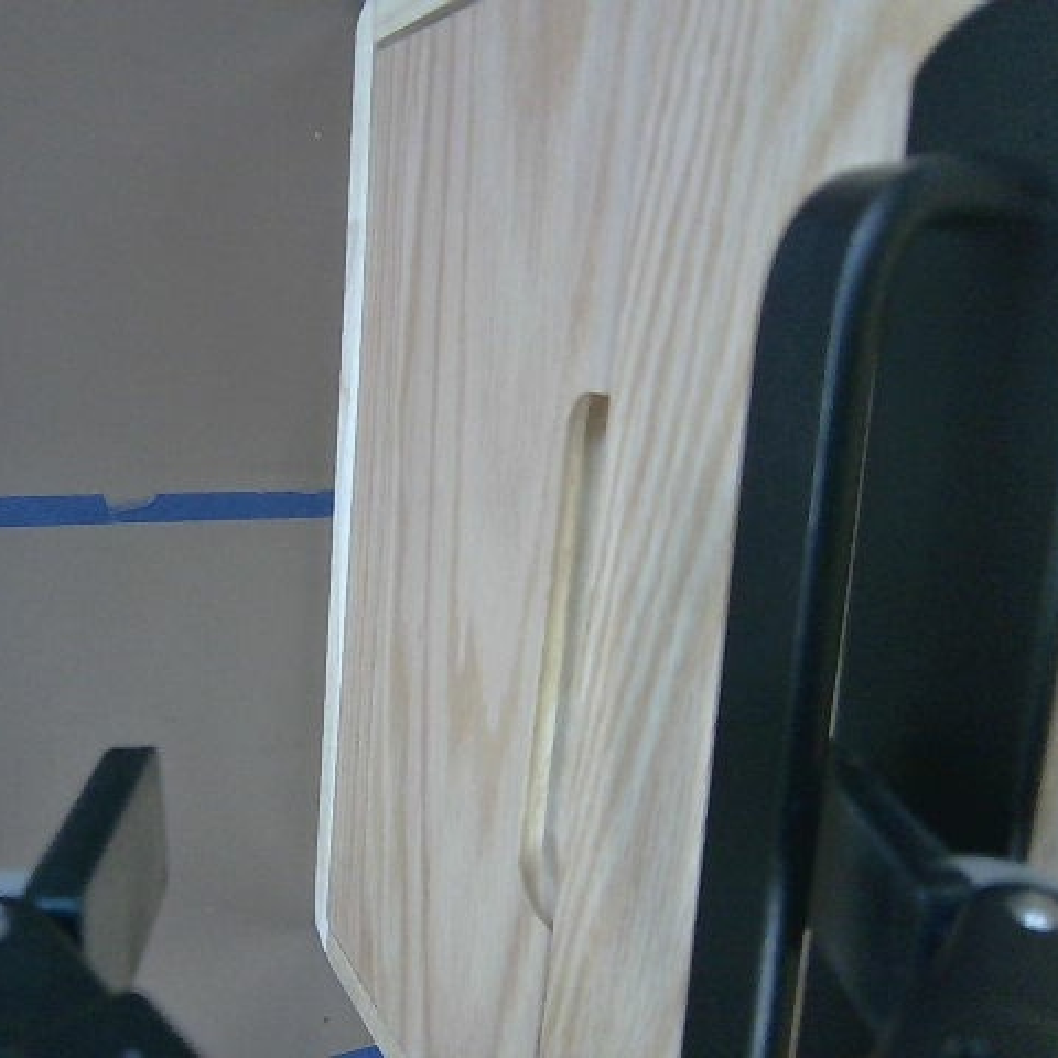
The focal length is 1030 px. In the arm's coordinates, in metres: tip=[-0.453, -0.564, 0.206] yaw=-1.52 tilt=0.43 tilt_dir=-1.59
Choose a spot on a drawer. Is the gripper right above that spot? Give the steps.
Drawer: at (446, 439)
Going straight down, the gripper lands at: (187, 514)
Error right in the picture ≈ 0.056 m
Error up in the picture ≈ 0.031 m
Picture right, in the arm's axes = (cos(yaw), sin(yaw)) = (cos(-1.52), sin(-1.52)) = (0.051, -0.999)
Picture up, in the arm's axes = (-sin(yaw), cos(yaw)) = (0.999, 0.051)
Move = error right × picture right + error up × picture up = 0.056 × (0.051, -0.999) + 0.031 × (0.999, 0.051) = (0.034, -0.054) m
Target = tip + move = (-0.453, -0.564) + (0.034, -0.054) = (-0.419, -0.618) m
Distance to move = √(0.034² + (-0.054)²) = 0.064 m
Lined up (within 0.02 m)? 0.064 ≥ 0.02, so no
